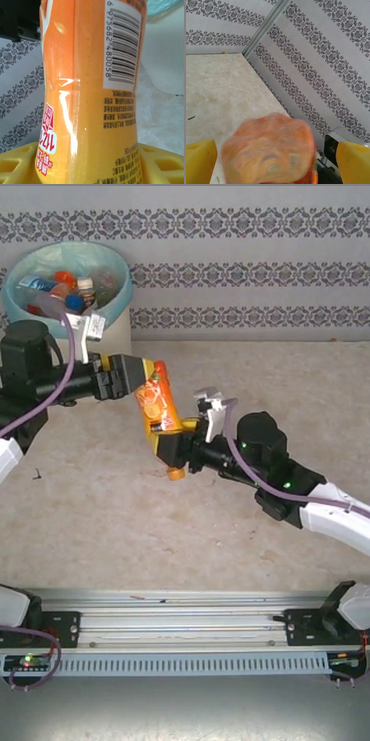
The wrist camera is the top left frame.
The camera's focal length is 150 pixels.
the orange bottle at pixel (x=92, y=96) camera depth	0.06 m
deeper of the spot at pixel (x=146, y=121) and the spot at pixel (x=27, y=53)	the spot at pixel (x=27, y=53)
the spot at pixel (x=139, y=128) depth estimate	0.44 m
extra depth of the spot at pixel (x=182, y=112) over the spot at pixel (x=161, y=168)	0.34 m
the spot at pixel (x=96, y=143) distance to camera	0.06 m
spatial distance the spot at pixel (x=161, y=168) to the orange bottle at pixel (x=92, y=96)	0.04 m
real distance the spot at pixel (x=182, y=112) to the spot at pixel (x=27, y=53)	0.57 m
